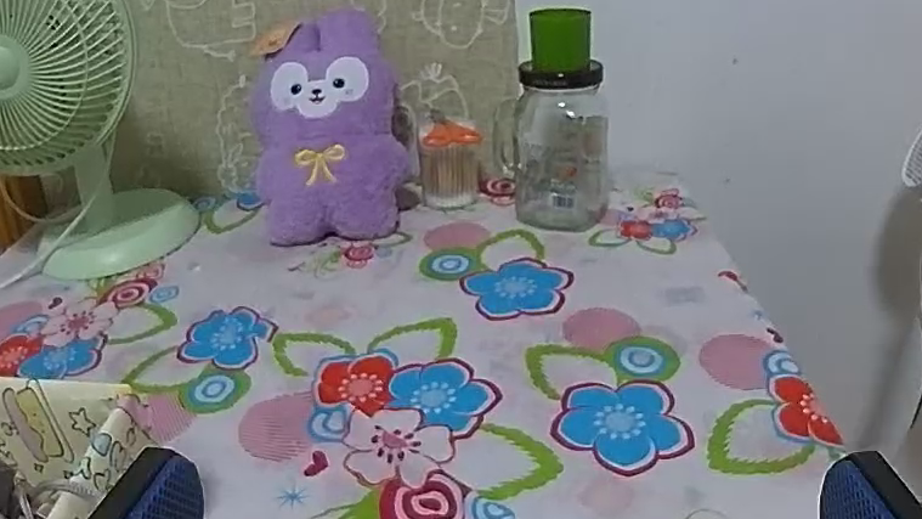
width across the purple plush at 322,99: 4.9 in
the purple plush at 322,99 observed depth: 25.2 in
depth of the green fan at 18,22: 18.4 in
